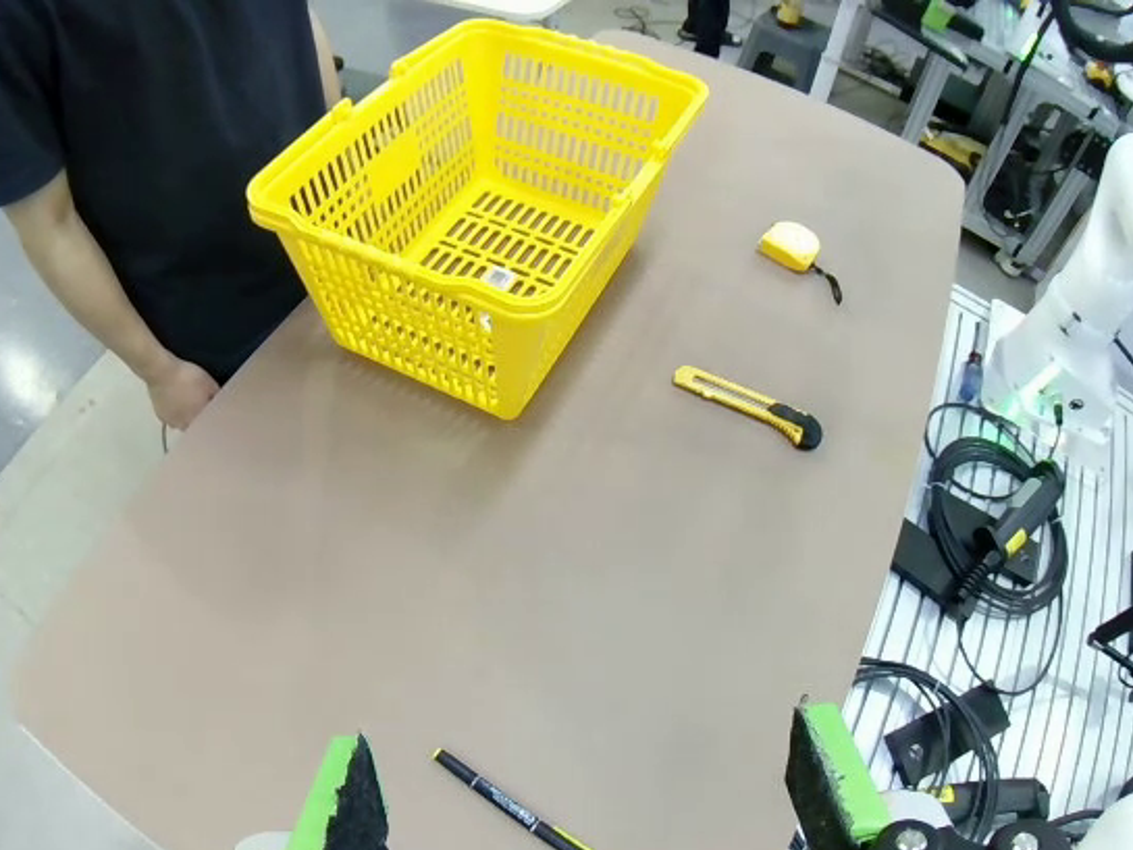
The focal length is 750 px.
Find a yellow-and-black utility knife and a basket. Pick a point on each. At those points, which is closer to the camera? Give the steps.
Yellow-and-black utility knife: at (791, 420), depth ≈ 64.7 cm
Basket: at (458, 213), depth ≈ 74.9 cm
Compare the depths: 64.7 < 74.9
Answer: yellow-and-black utility knife
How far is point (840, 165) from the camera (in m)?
0.87
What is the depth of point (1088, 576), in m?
0.77
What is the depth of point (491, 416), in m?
0.64
